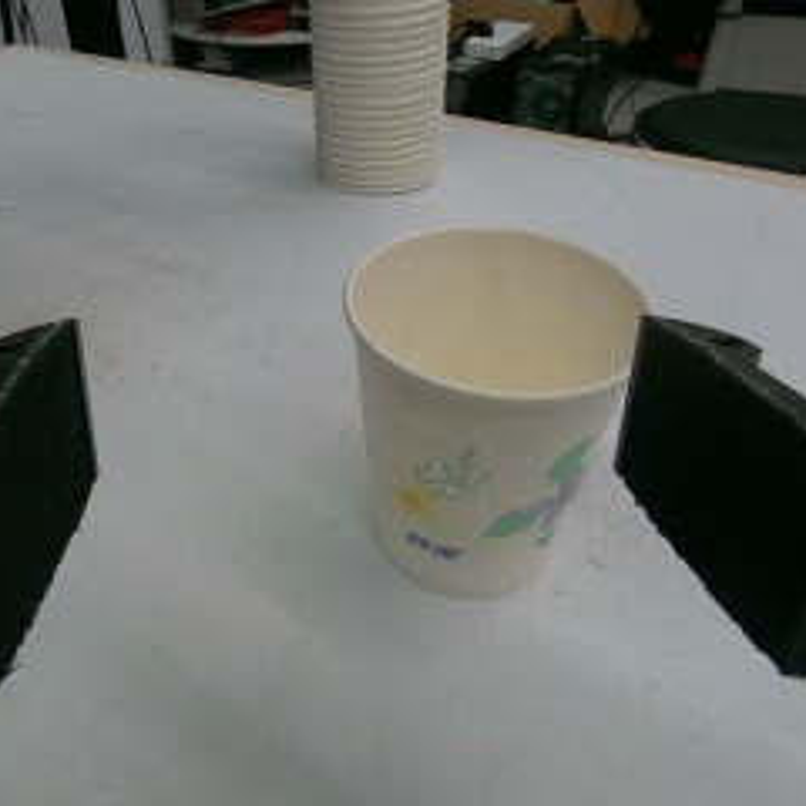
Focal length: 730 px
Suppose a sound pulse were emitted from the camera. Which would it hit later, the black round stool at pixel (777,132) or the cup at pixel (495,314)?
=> the black round stool
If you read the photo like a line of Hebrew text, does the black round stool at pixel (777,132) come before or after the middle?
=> before
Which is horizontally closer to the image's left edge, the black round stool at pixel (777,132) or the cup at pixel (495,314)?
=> the cup
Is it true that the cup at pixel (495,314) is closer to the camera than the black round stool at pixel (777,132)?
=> yes
